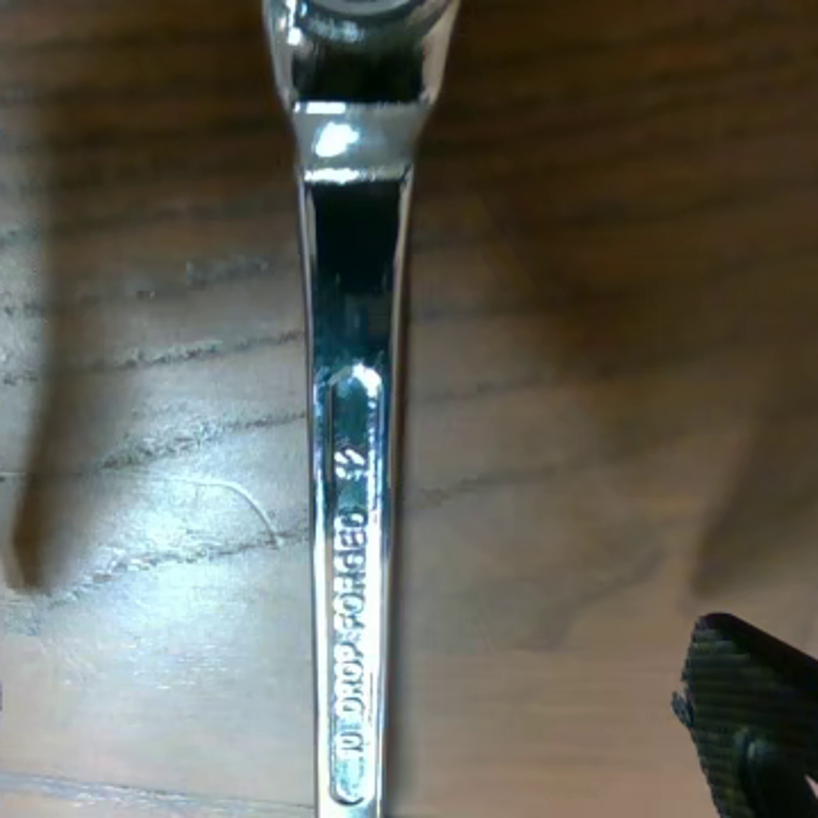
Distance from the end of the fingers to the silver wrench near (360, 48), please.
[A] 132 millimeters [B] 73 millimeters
B
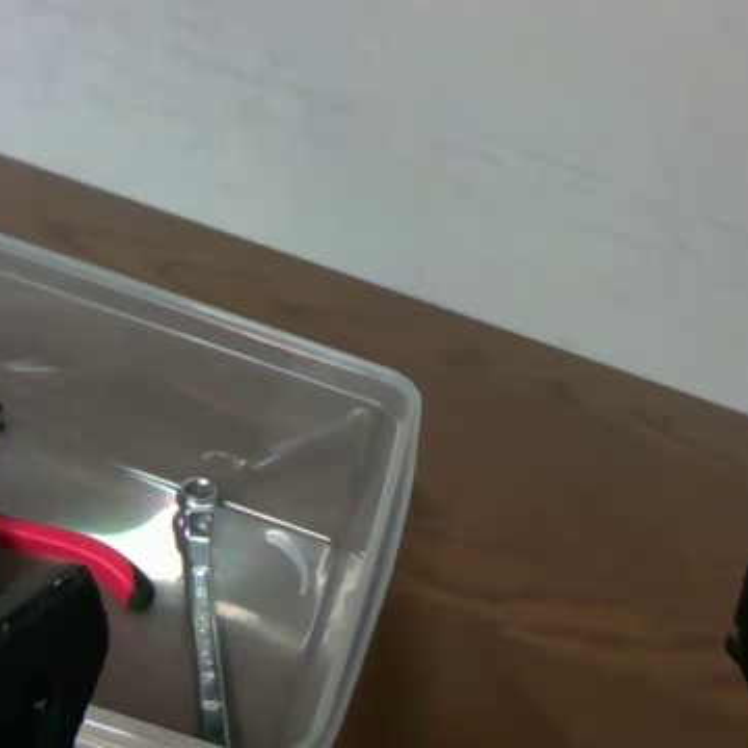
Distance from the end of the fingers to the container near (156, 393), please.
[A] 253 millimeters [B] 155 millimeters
A
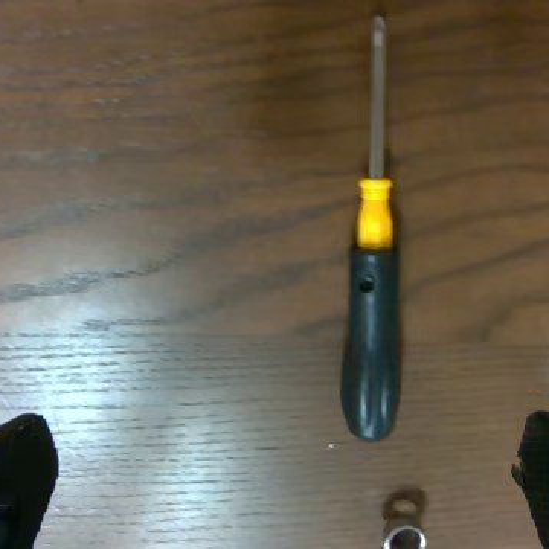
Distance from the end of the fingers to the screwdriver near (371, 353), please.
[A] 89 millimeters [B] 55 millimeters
A
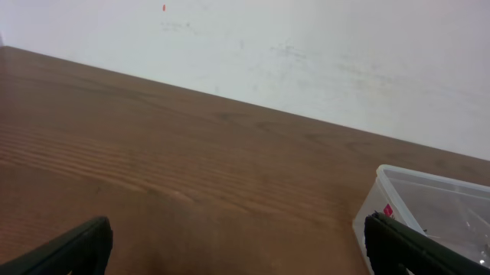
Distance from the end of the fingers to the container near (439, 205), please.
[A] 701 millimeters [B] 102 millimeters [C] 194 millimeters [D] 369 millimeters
D
